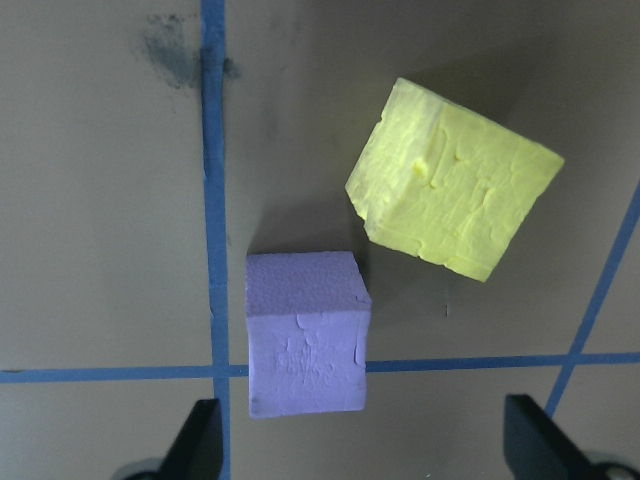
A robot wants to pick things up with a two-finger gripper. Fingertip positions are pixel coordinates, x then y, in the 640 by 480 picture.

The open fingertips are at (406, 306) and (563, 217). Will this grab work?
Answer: No

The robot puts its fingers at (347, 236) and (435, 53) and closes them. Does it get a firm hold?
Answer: Yes

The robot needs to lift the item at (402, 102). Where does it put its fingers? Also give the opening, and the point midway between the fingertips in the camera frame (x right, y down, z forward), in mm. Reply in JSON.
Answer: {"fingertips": [[354, 223], [529, 121]], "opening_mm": 90, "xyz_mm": [52, -29, 211]}

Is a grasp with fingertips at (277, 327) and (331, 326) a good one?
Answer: No

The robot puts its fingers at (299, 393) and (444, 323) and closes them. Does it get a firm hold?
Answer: No

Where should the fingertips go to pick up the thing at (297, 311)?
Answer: [[228, 330], [376, 323]]

